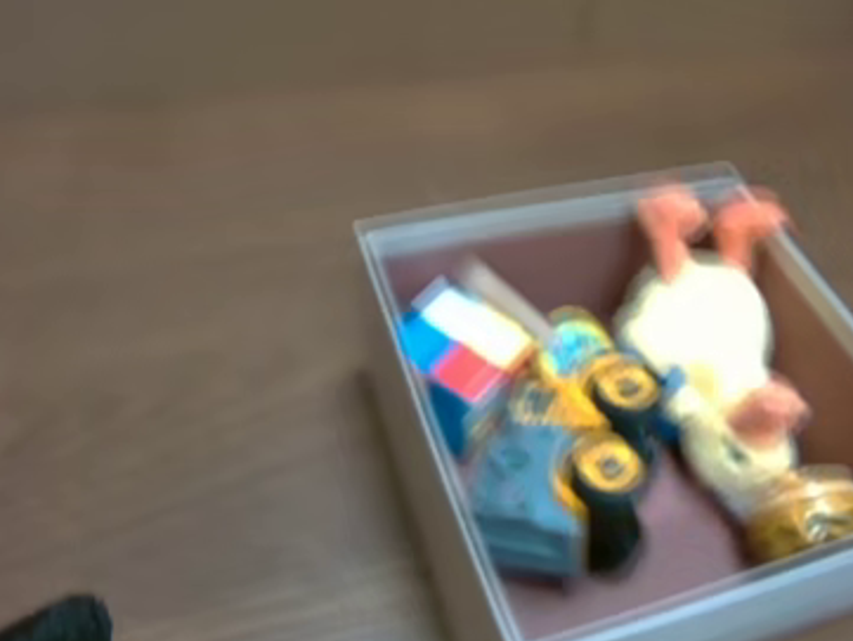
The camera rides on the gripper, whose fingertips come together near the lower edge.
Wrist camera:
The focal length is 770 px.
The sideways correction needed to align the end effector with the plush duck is 9.5cm right.
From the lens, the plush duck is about 35.5cm away.
